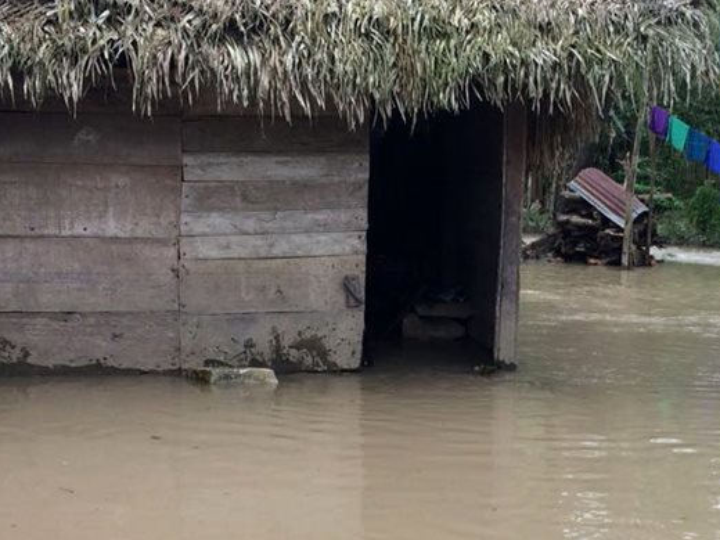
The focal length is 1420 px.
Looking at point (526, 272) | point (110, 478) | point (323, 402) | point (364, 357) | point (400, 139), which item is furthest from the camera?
point (526, 272)

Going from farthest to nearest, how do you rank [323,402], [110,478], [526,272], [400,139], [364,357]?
1. [526,272]
2. [400,139]
3. [364,357]
4. [323,402]
5. [110,478]

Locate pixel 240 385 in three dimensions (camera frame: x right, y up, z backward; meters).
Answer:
(-0.67, -0.65, -8.13)

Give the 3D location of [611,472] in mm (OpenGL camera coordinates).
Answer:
(1131, -917, -6307)

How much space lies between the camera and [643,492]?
595cm

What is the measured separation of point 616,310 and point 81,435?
755 centimetres

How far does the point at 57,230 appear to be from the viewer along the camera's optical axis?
27.4 feet

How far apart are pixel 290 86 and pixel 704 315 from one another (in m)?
6.79

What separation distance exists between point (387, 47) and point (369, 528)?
3.23m

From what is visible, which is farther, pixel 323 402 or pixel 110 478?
pixel 323 402

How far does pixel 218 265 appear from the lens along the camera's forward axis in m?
8.48

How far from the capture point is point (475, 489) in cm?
595

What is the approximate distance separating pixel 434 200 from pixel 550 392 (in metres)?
3.87

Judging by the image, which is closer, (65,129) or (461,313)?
(65,129)

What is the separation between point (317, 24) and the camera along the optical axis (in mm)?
7703

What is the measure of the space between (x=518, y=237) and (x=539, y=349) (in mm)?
1590

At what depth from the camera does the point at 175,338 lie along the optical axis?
8462 millimetres

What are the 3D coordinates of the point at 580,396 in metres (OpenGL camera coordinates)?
(1.30, -0.75, -8.28)

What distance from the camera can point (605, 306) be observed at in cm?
1373

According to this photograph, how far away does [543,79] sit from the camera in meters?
7.88

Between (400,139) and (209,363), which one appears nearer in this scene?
(209,363)

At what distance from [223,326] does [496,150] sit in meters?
2.08

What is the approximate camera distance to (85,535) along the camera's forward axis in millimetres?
5162
